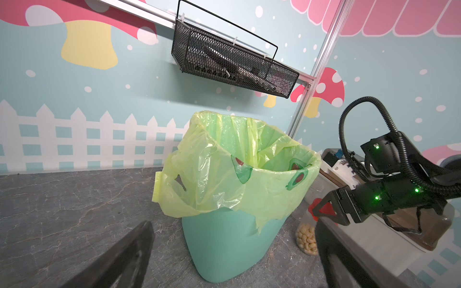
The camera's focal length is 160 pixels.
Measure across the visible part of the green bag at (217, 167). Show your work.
Real size ≈ 24.2 cm
Opposite edges: (166, 159), (310, 184)
Apparent size = √((310 − 166)² + (184 − 159)²) = 146 px
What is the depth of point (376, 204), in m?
0.302
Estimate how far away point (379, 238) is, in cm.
44.4
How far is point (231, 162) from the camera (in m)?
0.203
